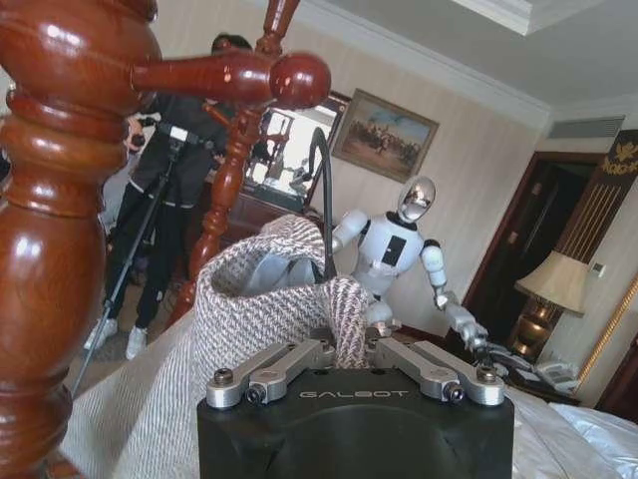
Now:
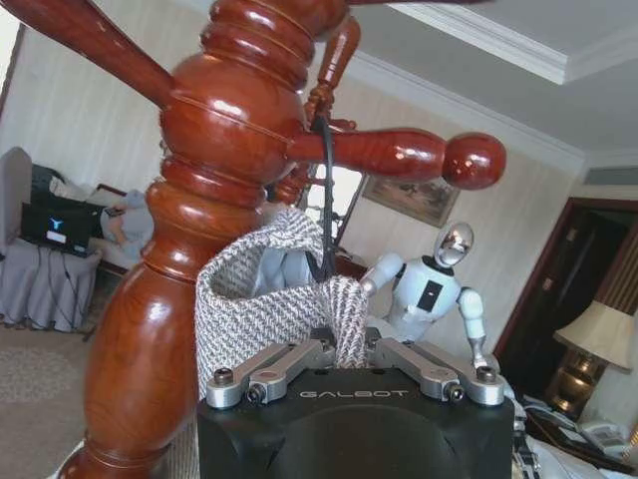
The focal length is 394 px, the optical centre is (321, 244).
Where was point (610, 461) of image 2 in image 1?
[561, 396]
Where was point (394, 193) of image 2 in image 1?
[363, 151]
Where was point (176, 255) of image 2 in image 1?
[37, 190]
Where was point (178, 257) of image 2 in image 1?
[39, 191]
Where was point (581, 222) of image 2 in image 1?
[546, 175]
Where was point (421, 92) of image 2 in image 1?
[388, 45]
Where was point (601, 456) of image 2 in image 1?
[553, 392]
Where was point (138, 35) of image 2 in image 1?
out of view
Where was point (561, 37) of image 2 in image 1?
out of view
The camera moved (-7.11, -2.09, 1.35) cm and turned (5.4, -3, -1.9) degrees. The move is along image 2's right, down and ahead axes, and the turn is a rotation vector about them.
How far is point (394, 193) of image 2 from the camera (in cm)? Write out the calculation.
Match in image 1: (363, 151)
Lens distortion: small
Without the rotation = (363, 151) rotated by (-5.4, 3, 1.9) degrees = (386, 191)
Disparity in x = 386 - 394 = -8 px, too small to triangulate
Depth by eye ≈ 352.7 cm
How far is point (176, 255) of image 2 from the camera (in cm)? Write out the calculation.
Match in image 1: (37, 190)
Lens distortion: small
Without the rotation = (37, 190) rotated by (-5.4, 3, 1.9) degrees = (71, 220)
Disparity in x = 71 - 176 = -105 px
Pixels from centre = 71 - 321 = -250 px
Depth = (focal length × move right - pixels from centre × move ahead) / disparity = (394 × (-7.11) - (-250) × 1.35) / (-105) = (-2801.34 - (-337.5)) / (-105) = -2463.84 / (-105) = 23.5 cm
